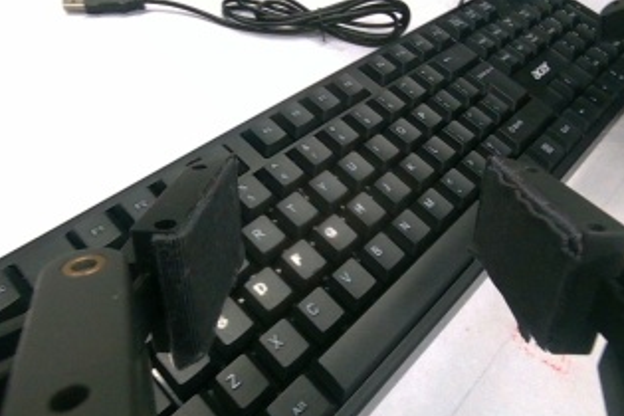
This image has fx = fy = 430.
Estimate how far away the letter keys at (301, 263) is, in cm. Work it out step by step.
Actual size ≈ 1.5 cm
Endpoints: (289, 250), (315, 277)
Size in pixels = sqrt((315 - 289)^2 + (277 - 250)^2) = 37 px
Depth = focal length * actual size / size in pixels = 430 * 1.5 / 37 = 17.4 cm
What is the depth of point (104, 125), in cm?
21.9
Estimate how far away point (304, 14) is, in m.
0.279
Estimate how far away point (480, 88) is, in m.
0.255
